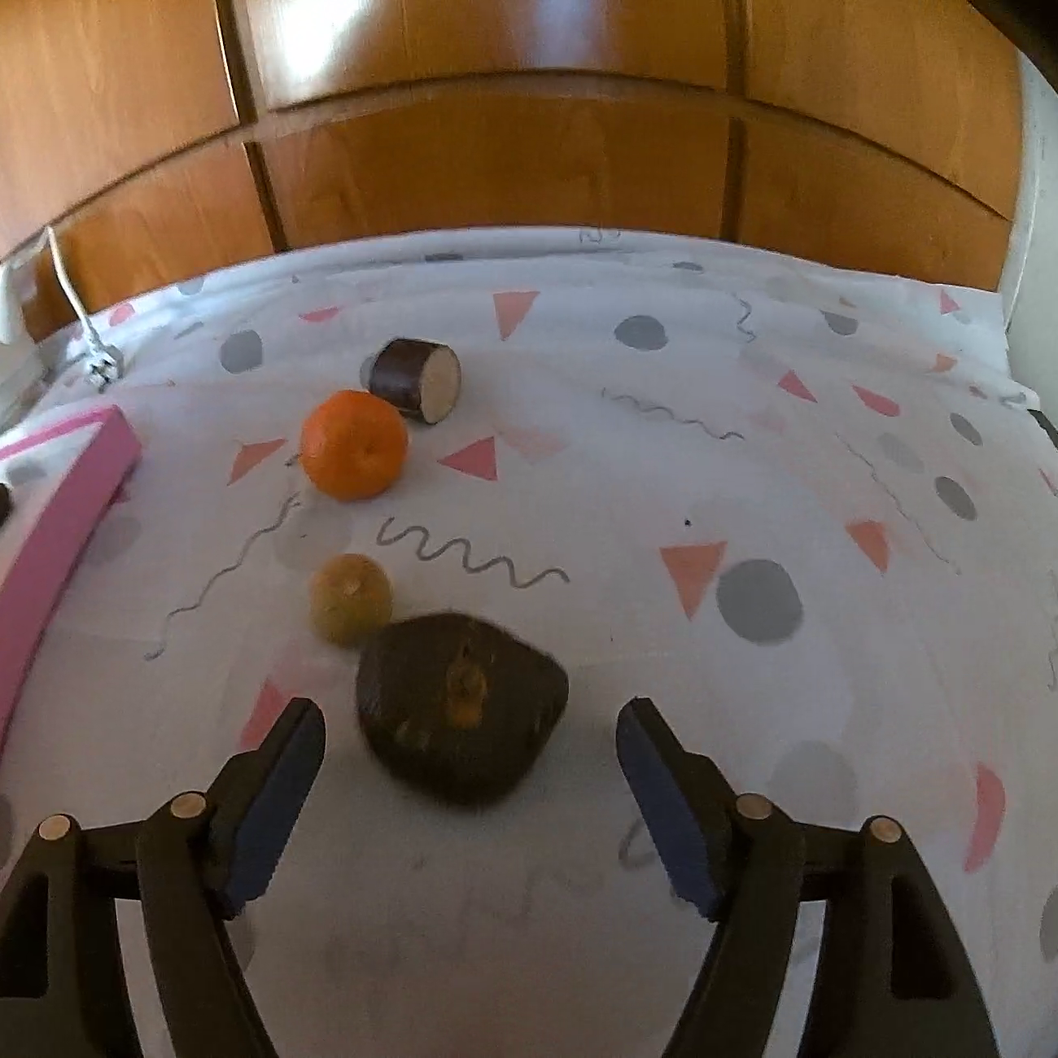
[INFO] pixel of the tangerine: <355, 444>
[INFO] small yellowish fruit (x, y): <351, 599>
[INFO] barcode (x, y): Not in the image
[INFO] patterned cloth (x, y): <806, 489>
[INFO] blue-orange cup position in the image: Not in the image
